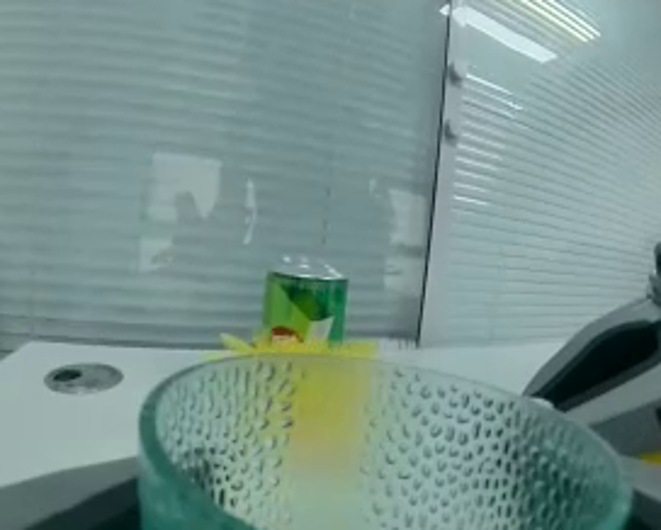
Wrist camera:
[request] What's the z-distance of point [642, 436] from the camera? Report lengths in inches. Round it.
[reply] I'd say 5 in.
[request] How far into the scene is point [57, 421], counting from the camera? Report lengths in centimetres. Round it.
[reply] The camera is 21 cm from point [57, 421].
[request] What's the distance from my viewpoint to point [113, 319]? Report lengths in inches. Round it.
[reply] It's about 17 in away.
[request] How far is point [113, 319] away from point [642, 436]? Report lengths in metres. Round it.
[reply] 0.52 m or so.
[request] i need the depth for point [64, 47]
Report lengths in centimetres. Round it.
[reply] About 38 cm.
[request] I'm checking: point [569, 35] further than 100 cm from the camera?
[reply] No
